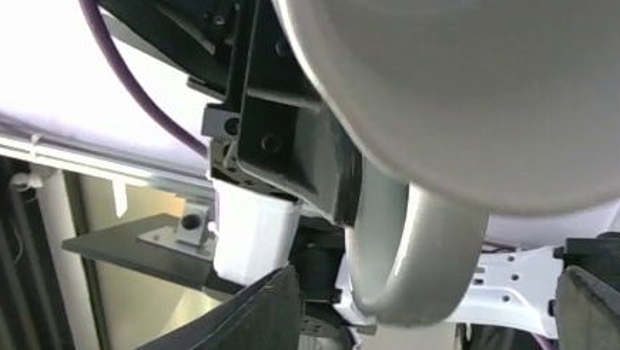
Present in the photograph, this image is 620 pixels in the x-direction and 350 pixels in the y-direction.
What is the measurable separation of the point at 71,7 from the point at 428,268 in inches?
31.14

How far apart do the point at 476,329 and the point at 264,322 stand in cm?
80.9

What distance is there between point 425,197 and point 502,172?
0.045ft

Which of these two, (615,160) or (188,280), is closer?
(615,160)

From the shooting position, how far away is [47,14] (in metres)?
0.82

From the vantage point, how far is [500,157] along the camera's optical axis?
10.4 centimetres

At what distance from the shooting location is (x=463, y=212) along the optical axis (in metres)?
0.10

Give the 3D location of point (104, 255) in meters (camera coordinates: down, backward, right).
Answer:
(0.101, -0.821, -0.248)

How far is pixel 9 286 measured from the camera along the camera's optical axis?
3102 mm

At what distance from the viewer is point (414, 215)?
0.336ft

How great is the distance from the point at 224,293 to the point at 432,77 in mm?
430

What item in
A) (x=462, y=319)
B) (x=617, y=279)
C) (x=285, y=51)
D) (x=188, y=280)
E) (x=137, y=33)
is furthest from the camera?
(x=188, y=280)

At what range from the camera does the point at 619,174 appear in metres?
0.10

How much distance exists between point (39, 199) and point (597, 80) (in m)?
3.31

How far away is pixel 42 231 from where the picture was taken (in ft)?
10.58

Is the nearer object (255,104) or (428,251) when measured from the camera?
(428,251)

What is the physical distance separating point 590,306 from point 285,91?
0.11 m

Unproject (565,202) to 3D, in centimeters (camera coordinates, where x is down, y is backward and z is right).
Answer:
(0.4, -9.5, 4.1)

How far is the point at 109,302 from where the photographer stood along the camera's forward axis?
12.162 feet

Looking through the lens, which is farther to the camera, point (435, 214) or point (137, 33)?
point (137, 33)

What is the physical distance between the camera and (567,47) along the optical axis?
12.2 cm

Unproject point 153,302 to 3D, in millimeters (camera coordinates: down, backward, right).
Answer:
(732, -3720, -869)

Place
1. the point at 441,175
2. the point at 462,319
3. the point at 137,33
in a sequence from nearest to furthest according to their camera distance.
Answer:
the point at 441,175 → the point at 137,33 → the point at 462,319
